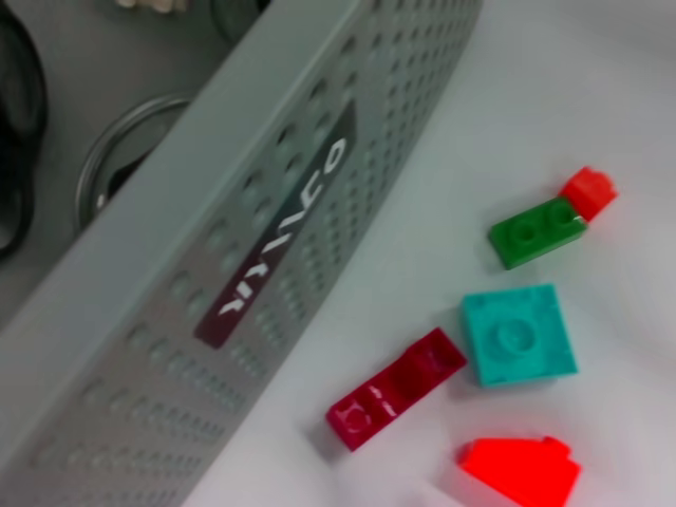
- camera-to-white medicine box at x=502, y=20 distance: Not in frame
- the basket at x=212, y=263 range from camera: 0.107m
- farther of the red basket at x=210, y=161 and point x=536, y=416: Not visible
